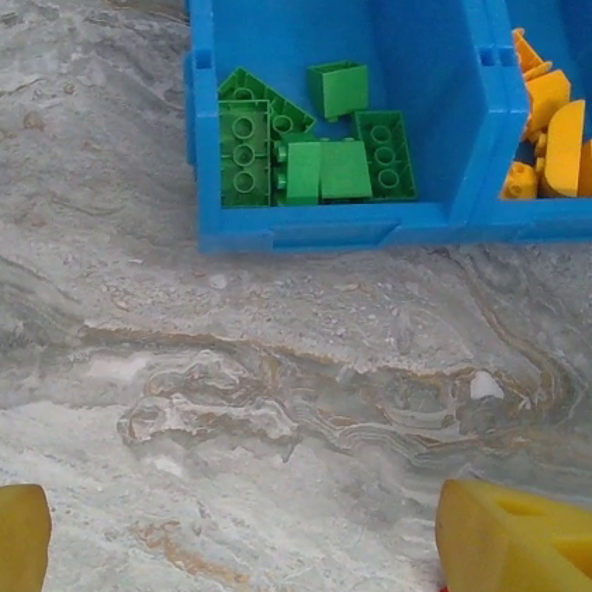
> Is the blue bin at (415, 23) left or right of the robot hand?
right
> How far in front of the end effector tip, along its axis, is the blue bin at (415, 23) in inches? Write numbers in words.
twelve inches
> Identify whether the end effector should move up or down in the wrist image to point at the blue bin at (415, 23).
up
